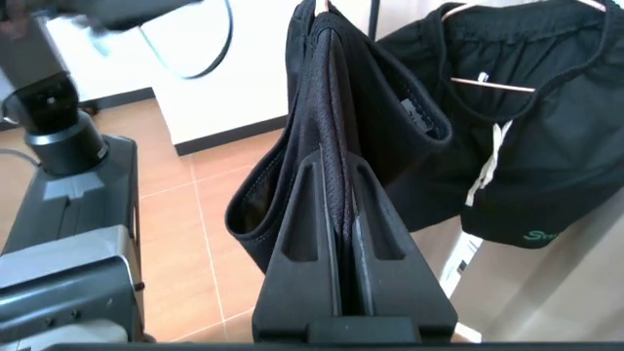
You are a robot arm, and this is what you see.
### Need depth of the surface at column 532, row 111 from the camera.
about 45.6 cm

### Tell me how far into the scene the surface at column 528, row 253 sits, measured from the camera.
about 75.4 cm

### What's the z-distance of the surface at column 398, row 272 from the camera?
about 7.7 cm

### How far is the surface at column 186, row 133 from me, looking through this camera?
about 178.7 cm

